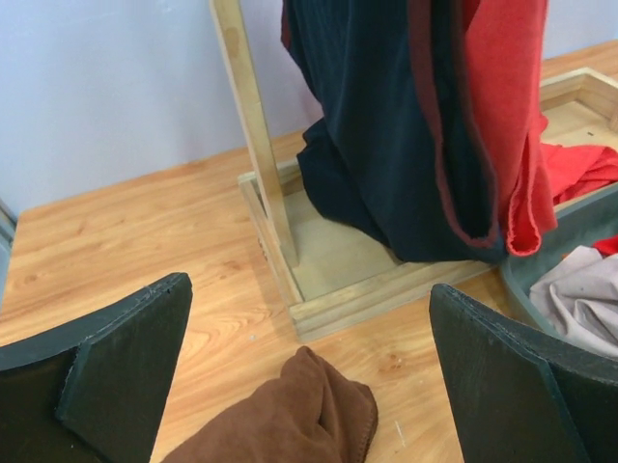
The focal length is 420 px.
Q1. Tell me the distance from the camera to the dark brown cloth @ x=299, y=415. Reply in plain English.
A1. The photo places the dark brown cloth @ x=299, y=415 at a depth of 33.4 cm.

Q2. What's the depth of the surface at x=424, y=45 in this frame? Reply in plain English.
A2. The estimated depth of the surface at x=424, y=45 from the camera is 24.7 cm.

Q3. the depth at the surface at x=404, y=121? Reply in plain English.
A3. The range from the camera to the surface at x=404, y=121 is 29.9 cm.

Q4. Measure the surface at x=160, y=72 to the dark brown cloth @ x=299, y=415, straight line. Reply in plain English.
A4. The vector from the surface at x=160, y=72 to the dark brown cloth @ x=299, y=415 has a length of 47.8 cm.

